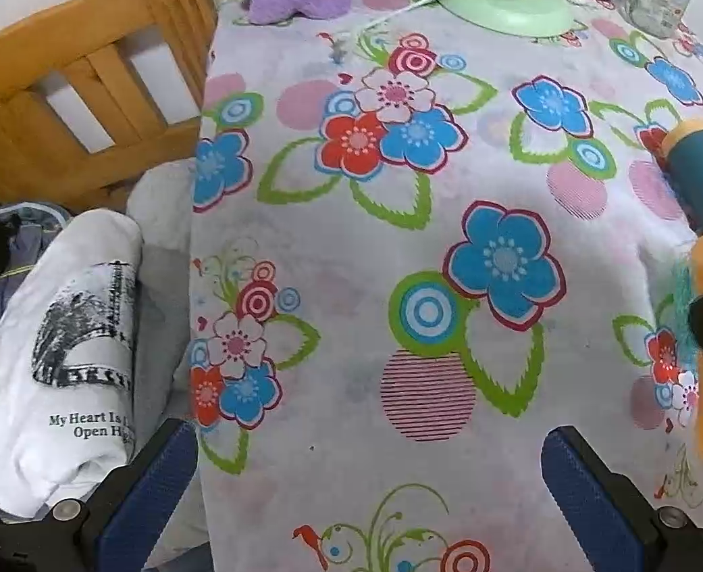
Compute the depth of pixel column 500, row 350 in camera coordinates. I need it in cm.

24.9 cm

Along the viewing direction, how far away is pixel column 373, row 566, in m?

0.203 m

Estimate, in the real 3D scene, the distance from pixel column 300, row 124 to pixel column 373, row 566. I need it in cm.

33.5 cm

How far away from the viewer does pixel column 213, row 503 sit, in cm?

22.4 cm

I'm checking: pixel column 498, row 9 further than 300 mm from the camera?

yep

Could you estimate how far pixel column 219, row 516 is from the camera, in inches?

8.7 in

